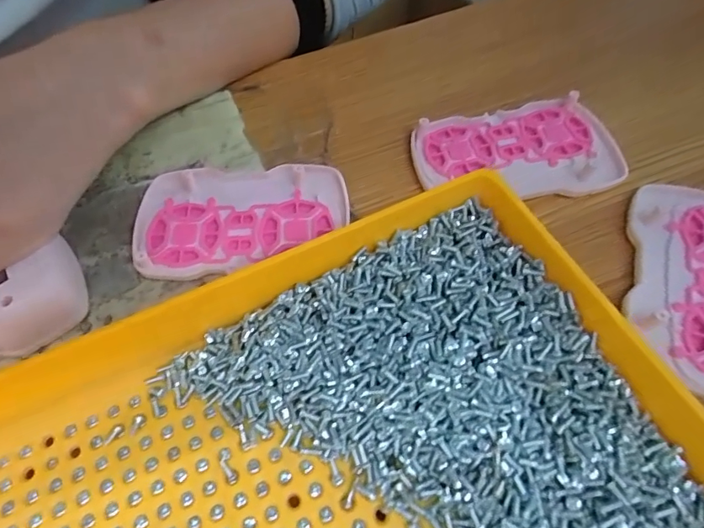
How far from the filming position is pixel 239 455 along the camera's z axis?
0.142m

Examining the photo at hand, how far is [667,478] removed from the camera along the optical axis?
0.133m

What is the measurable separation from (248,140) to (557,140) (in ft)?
0.471

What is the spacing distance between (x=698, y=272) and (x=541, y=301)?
83mm

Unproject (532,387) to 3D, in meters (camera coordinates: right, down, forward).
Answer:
(0.052, 0.036, 0.140)

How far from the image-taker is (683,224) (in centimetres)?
20.2

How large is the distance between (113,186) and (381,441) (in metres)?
0.163

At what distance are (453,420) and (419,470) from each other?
17mm

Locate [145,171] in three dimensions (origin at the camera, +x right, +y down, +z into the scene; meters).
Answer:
(-0.096, -0.043, 0.213)

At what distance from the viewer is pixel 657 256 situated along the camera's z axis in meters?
0.195

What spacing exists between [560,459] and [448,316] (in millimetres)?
49

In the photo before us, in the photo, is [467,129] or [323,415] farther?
[467,129]

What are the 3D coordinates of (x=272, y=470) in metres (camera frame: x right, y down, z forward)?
(-0.024, 0.062, 0.141)

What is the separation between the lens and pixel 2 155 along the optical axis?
14.9cm

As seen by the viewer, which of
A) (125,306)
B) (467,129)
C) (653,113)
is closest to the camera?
(125,306)

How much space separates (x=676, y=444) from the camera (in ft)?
0.437

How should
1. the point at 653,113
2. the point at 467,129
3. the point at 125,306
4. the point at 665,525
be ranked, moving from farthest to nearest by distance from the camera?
the point at 653,113 → the point at 467,129 → the point at 125,306 → the point at 665,525

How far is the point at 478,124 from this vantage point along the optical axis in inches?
8.93

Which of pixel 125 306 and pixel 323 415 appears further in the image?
pixel 125 306

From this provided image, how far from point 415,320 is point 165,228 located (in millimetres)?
112

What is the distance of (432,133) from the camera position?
8.80 inches

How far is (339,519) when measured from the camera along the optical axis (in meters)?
0.135

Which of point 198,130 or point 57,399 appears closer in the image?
point 57,399
